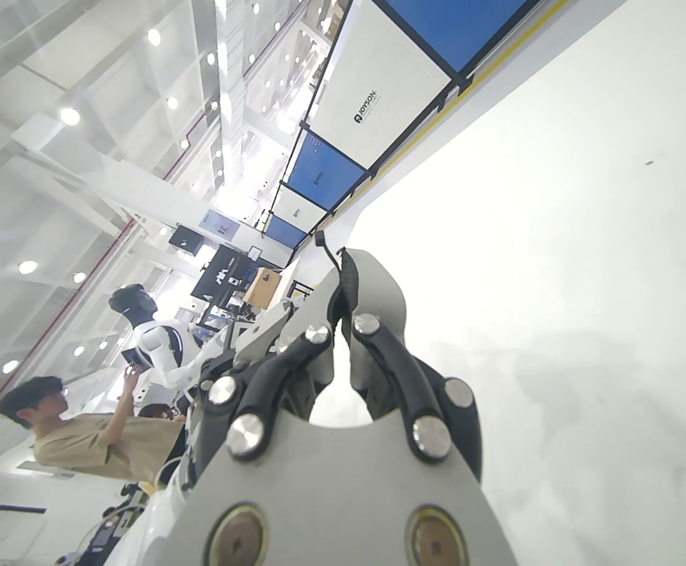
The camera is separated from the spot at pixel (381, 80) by 188.3 centimetres.
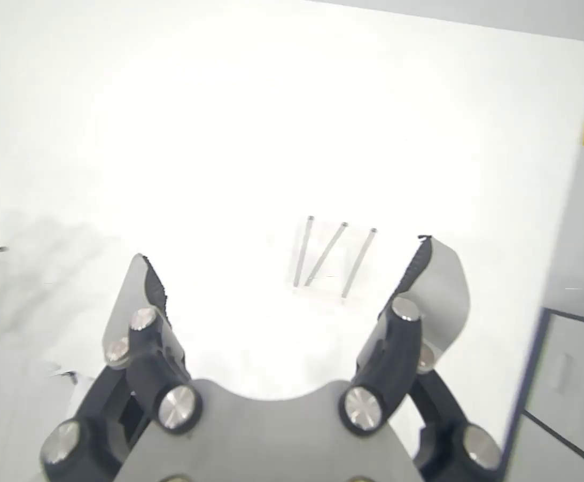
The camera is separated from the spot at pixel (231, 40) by 32.6 centimetres.
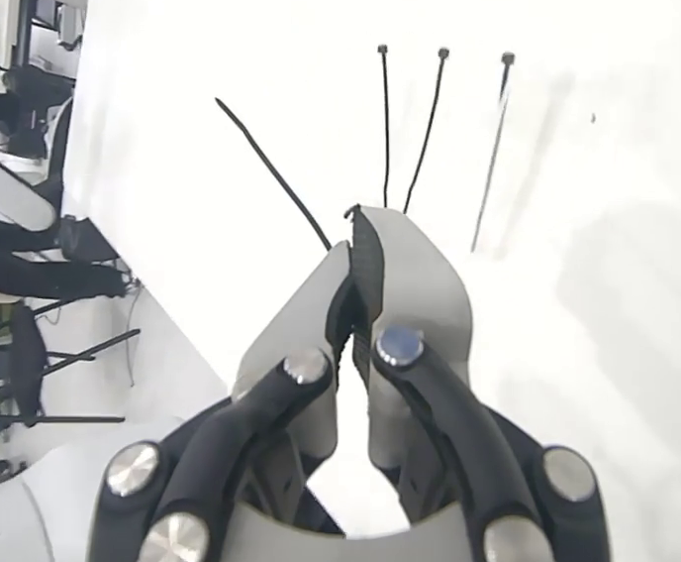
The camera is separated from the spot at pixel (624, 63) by 17.6 centimetres.
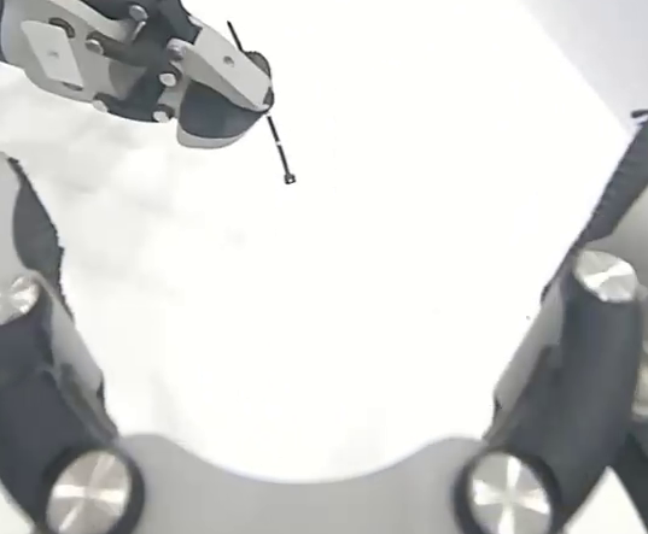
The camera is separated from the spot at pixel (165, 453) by 6.9 centimetres.
